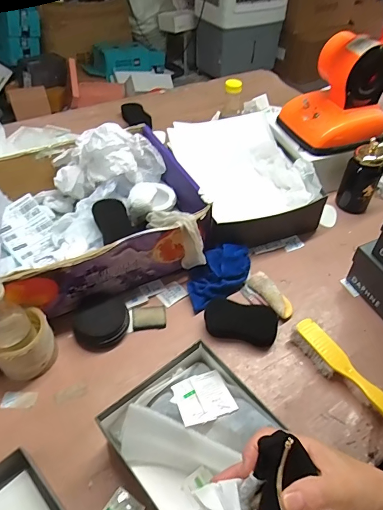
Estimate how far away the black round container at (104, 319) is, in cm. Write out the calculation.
Opposite edges: (100, 293), (100, 352)
Actual size ≈ 10.1 cm
Size in the image = 352 - 293 = 59 px
Focal length ≈ 380 px
Distance from the camera = focal length × actual size / size in the image = 380 × 10.1 / 59 = 65.1 cm
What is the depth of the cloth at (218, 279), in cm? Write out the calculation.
Opposite edges: (187, 290), (249, 256)
Actual size ≈ 13.6 cm
Size in the image = √((249 - 187)² + (290 - 256)²) = 71 px
Distance from the camera = focal length × actual size / size in the image = 380 × 13.6 / 71 = 72.8 cm
